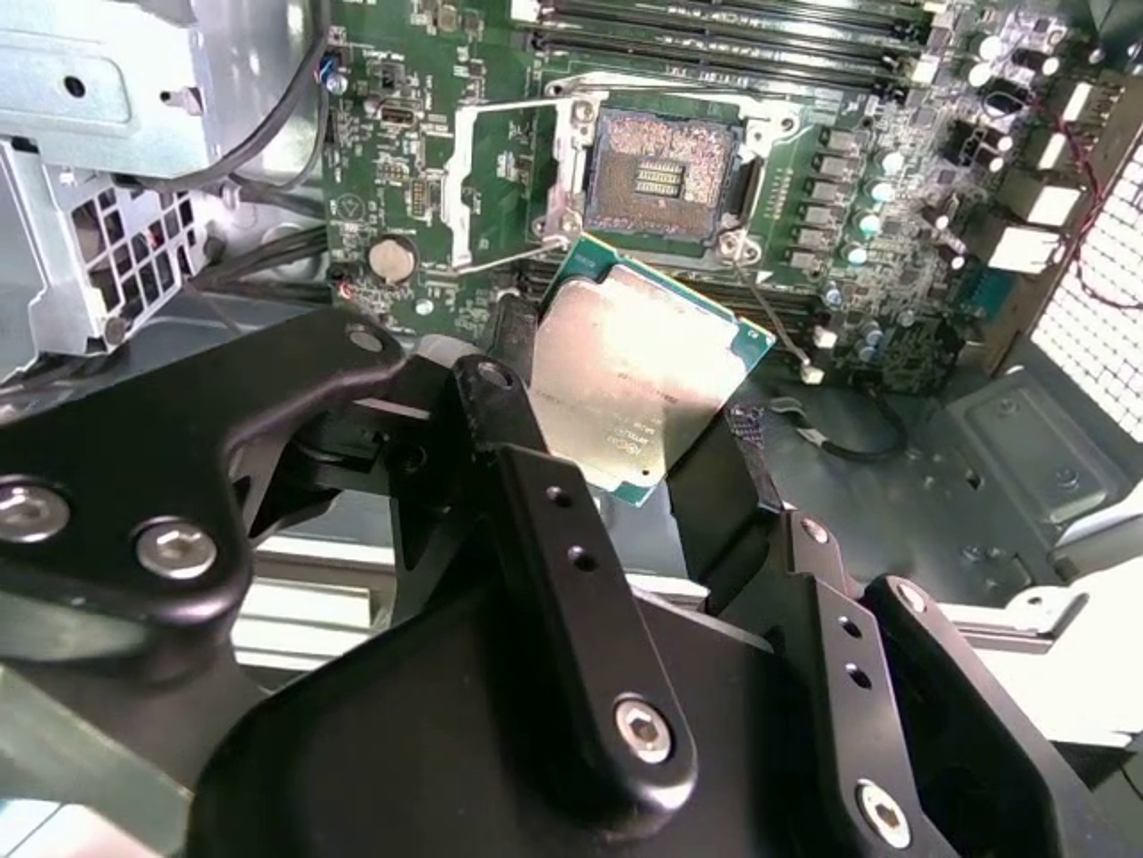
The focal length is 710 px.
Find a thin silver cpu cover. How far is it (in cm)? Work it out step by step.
Location: (640, 358)
Edges: (540, 330), (708, 423)
Size in the image = √((708 - 540)² + (423 - 330)²) = 192 px
Real size ≈ 4.1 cm
Distance from the camera = focal length · real size / size in the image = 710 · 4.1 / 192 = 15.2 cm
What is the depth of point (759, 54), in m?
0.27
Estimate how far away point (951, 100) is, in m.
0.28
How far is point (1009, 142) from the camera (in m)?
0.28
